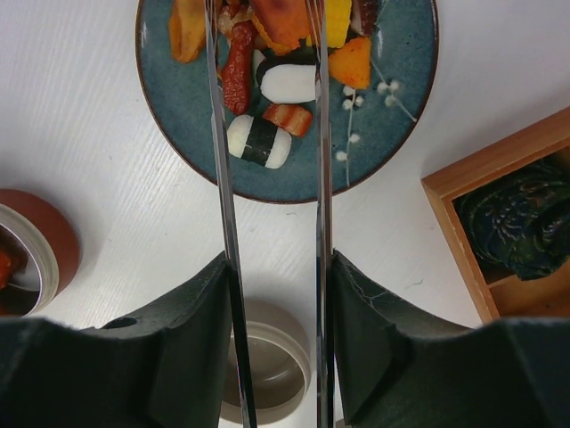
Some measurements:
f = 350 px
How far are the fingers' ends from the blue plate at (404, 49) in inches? approximately 7.3 inches
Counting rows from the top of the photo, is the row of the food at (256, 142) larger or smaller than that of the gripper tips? smaller
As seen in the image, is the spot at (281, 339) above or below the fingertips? below
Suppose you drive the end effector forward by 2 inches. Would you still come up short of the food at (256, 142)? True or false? true
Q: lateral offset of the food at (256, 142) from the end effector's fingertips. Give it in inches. 0.7 inches left
